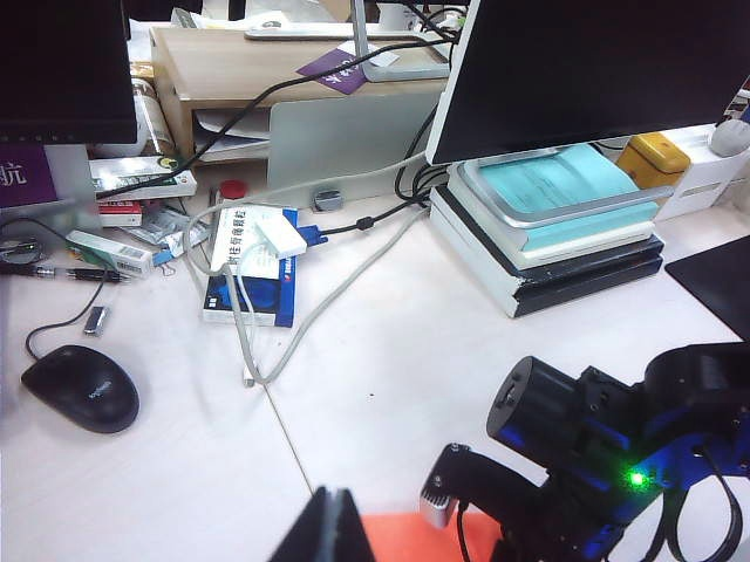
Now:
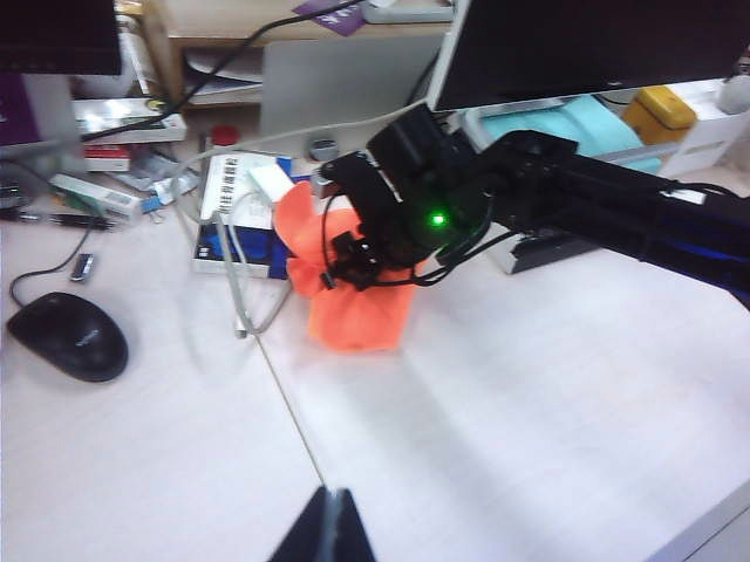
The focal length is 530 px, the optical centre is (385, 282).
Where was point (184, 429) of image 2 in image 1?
[193, 479]
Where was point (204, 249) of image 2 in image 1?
[213, 300]
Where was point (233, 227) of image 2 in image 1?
[242, 278]
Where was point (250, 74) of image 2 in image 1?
[258, 132]
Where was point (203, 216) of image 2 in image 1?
[213, 267]
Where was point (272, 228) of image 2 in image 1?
[279, 278]
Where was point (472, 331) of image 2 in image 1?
[477, 376]
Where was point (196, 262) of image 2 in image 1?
[205, 313]
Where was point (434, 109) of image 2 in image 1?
[433, 162]
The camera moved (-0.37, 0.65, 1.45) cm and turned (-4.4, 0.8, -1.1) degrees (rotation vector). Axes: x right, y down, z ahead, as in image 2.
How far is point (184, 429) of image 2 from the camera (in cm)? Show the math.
Match in image 1: (193, 479)
Lens distortion: small
Corrected for the turn = (193, 479) rotated by (4.4, -0.8, 1.1) degrees = (186, 431)
Parallax in x = 186 - 184 = 2 px, too small to triangulate
Estimated depth ≈ 46.2 cm
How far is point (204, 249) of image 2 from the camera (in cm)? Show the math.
Match in image 1: (213, 300)
Lens distortion: small
Corrected for the turn = (213, 300) rotated by (4.4, -0.8, 1.1) degrees = (205, 256)
Parallax in y = 256 - 249 = 7 px, too small to triangulate
Estimated depth ≈ 56.4 cm
